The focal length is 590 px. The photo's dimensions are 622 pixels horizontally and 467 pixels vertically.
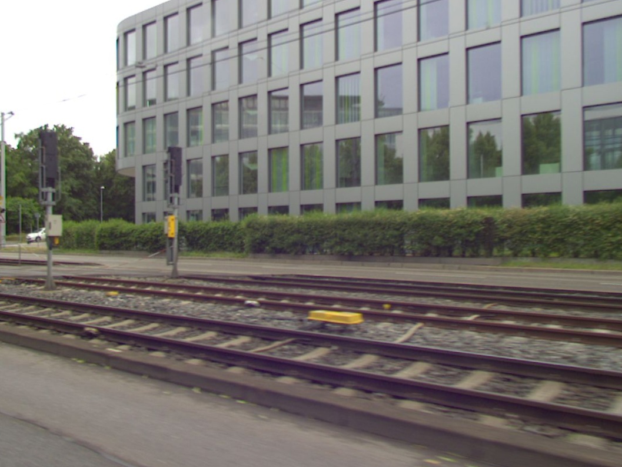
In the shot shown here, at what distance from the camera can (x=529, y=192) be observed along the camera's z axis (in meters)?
27.3

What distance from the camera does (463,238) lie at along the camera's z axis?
71.6 ft

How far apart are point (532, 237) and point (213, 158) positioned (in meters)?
23.3

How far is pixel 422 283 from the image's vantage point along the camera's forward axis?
15.3 meters

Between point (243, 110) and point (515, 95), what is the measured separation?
17.2 meters

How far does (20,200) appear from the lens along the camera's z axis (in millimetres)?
68796

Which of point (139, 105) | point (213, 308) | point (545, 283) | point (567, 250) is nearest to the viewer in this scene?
point (213, 308)

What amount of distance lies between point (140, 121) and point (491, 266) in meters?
31.0

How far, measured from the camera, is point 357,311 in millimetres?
9531

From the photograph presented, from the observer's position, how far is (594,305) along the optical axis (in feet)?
35.6

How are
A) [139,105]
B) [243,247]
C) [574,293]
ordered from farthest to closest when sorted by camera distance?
[139,105] → [243,247] → [574,293]

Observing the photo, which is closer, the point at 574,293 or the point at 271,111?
the point at 574,293

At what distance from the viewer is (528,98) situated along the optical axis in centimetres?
2743

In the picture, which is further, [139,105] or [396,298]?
[139,105]

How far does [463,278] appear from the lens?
17.4 metres

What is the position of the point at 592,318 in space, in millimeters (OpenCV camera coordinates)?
(4049, 1199, 8976)

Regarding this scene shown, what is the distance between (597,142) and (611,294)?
19580 mm

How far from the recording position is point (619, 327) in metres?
8.64

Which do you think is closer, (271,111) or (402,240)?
(402,240)

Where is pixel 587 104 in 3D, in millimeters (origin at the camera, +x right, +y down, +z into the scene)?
(11591, -5308, 26004)

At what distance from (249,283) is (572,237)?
11.8m

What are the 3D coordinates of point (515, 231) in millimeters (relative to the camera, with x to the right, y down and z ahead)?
(7356, -73, 22163)

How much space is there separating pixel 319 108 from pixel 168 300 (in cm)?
2933
